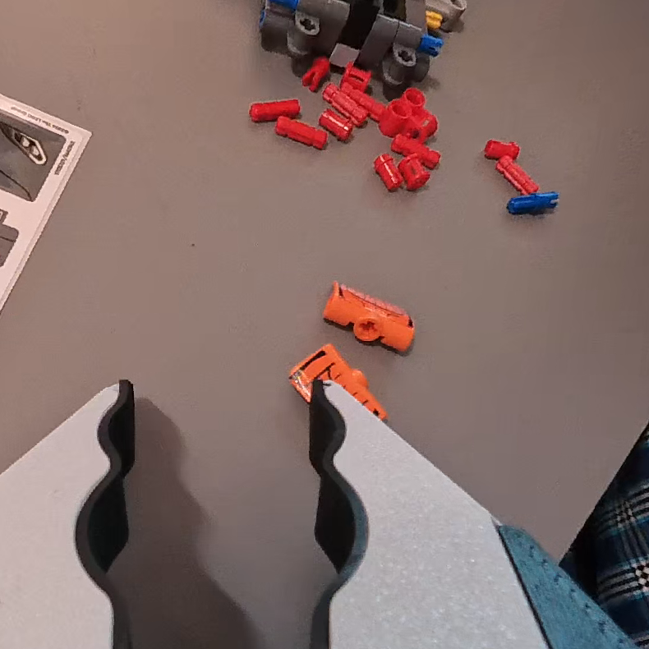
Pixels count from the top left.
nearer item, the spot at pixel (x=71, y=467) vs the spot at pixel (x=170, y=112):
the spot at pixel (x=71, y=467)
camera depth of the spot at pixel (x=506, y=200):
0.24 m
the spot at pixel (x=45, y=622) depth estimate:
0.07 m
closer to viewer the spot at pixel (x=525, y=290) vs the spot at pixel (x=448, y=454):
the spot at pixel (x=448, y=454)
